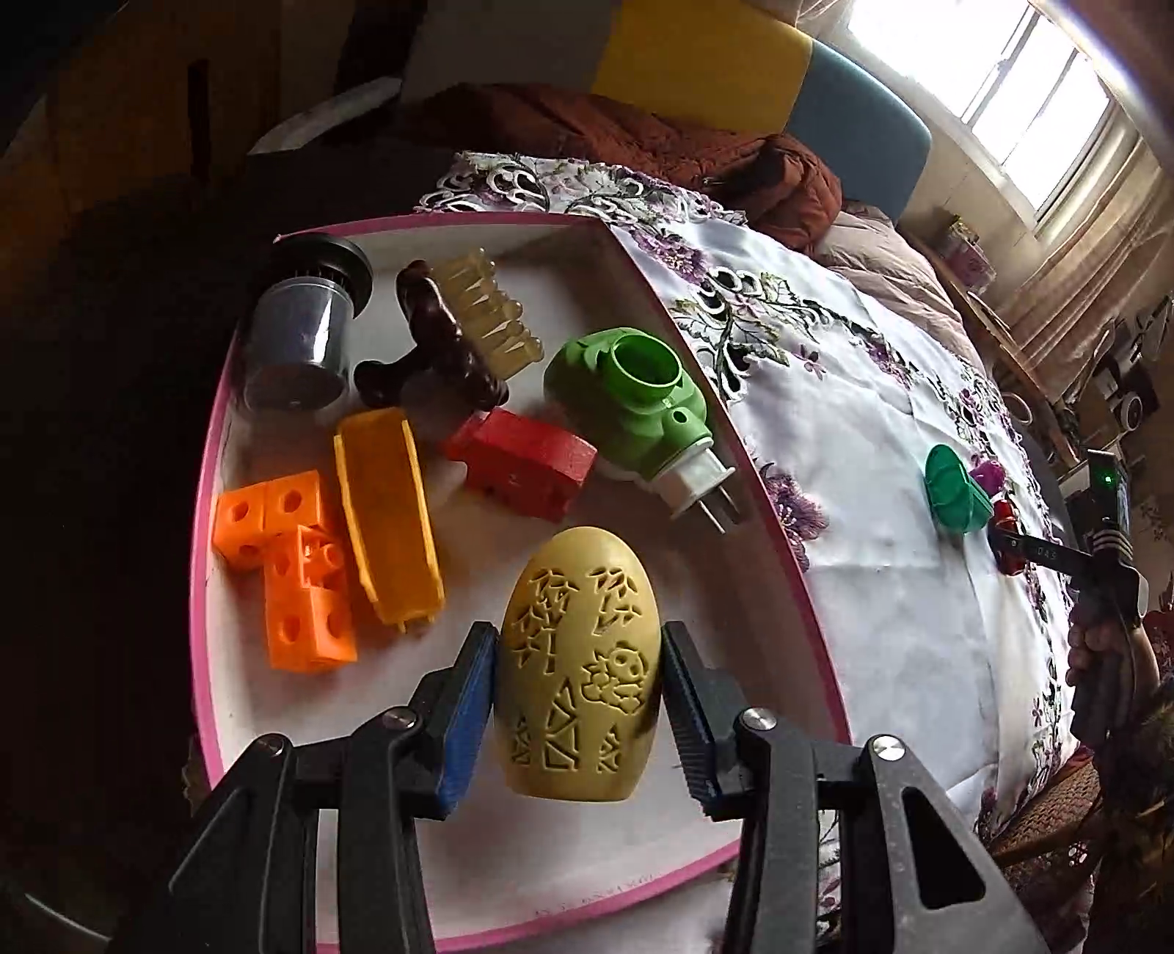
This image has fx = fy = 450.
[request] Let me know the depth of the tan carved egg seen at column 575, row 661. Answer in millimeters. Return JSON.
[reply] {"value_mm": 96}
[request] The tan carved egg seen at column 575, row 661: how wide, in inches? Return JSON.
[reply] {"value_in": 1.5}
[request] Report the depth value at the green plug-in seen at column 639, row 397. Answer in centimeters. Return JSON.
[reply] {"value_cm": 14.8}
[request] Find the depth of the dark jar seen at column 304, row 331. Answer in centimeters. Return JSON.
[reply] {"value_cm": 12.9}
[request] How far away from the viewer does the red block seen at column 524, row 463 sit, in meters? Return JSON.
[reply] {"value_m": 0.140}
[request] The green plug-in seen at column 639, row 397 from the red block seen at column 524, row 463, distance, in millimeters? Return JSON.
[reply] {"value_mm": 45}
